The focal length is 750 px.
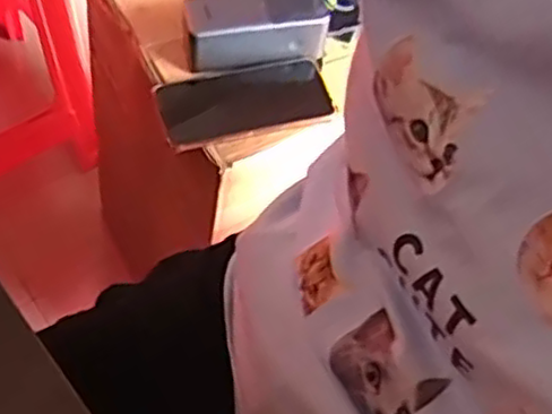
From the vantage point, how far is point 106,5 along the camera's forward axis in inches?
31.73

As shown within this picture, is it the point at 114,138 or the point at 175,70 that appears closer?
the point at 175,70

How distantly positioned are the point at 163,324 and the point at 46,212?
2.289ft

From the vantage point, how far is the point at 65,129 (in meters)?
1.150

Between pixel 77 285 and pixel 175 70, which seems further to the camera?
pixel 77 285

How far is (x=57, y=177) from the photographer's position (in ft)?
3.787

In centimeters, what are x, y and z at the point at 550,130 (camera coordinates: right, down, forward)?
(8.1, -2.2, 24.8)

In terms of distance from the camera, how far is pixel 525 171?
0.253 m

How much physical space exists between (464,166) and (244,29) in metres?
0.477

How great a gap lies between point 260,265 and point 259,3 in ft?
1.276

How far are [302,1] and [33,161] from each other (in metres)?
0.558

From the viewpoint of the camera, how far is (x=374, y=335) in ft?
1.082

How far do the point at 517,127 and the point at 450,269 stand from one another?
2.08 inches

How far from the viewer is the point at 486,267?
262 mm

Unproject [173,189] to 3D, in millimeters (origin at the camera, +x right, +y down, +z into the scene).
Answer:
(-106, -18, 775)

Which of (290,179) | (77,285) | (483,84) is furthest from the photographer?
(77,285)

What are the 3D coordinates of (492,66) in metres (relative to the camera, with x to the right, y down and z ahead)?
(0.065, -0.042, 0.252)

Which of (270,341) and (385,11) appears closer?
(385,11)

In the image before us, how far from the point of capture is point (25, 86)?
4.310ft

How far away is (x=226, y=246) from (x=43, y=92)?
3.012 feet

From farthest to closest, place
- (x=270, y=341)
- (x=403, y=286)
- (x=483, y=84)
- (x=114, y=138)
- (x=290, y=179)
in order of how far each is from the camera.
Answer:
(x=114, y=138) > (x=290, y=179) > (x=270, y=341) > (x=403, y=286) > (x=483, y=84)

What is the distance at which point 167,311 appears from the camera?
0.512 metres

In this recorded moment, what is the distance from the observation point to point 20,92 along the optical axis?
1.313m
